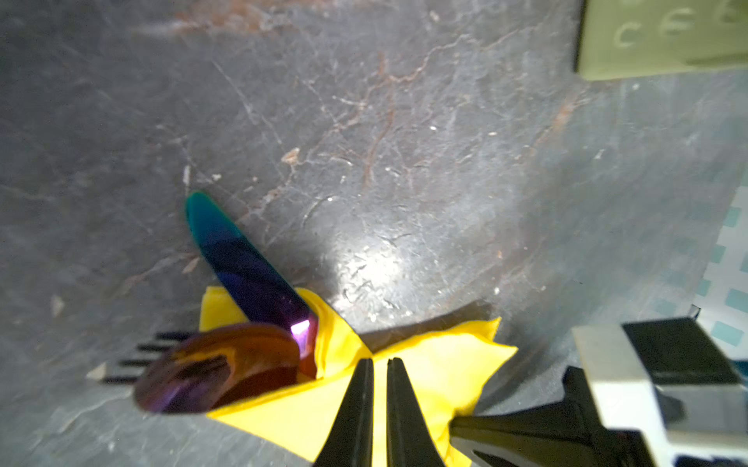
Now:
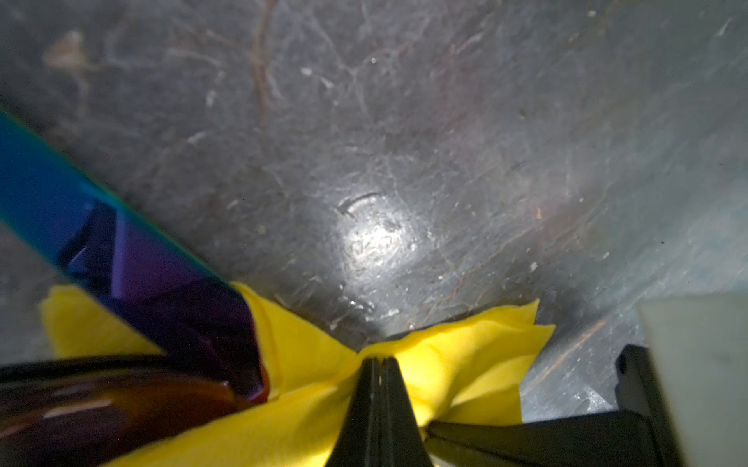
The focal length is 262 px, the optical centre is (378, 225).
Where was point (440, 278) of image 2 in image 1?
[439, 292]
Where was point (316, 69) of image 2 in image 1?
[392, 168]
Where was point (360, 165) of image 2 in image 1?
[404, 217]
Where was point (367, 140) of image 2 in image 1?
[410, 204]
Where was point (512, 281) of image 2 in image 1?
[483, 300]
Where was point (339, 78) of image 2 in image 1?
[402, 172]
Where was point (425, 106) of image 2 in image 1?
[441, 188]
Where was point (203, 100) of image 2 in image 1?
[339, 180]
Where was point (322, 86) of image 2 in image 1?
[393, 176]
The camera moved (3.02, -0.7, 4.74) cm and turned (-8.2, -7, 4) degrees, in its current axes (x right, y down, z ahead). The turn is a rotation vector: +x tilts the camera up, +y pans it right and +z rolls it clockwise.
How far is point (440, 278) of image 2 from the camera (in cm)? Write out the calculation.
Match in image 1: (439, 292)
Lens distortion: small
With the camera's turn undone = (439, 292) rotated by (8.2, 7, -4) degrees = (475, 249)
Disparity in x = 475 - 440 = 35 px
Pixels from centre = 475 - 378 = 97 px
Depth = (focal length * move right - pixels from centre * move ahead) / disparity = (262 * 3.02 - 97 * 4.74) / 35 = (791.24 - 459.78) / 35 = 331.46 / 35 = 9.5 cm
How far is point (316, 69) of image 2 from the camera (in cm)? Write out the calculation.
Match in image 1: (392, 168)
Lens distortion: small, but non-square pixels can throw off triangulation
Depth: about 5.7 cm
